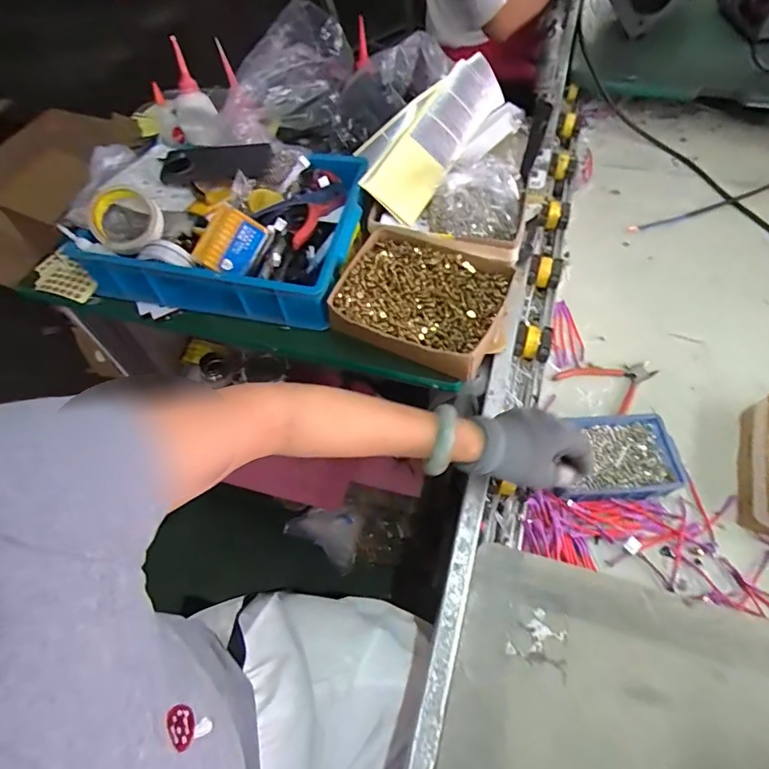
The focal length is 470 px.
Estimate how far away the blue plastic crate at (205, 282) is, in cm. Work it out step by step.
Edge pixels: (63, 246), (331, 288)
True size ≈ 40.4 cm
Apparent size = √((331 - 63)² + (288 - 246)²) = 271 px
Distance = focal length · true size / apparent size = 470 · 40.4 / 271 = 70.1 cm
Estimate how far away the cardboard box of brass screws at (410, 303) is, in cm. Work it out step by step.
Edge pixels: (336, 282), (503, 347)
True size ≈ 24.0 cm
Apparent size = √((503 - 336)² + (347 - 282)²) = 179 px
Distance = focal length · true size / apparent size = 470 · 24.0 / 179 = 63.0 cm
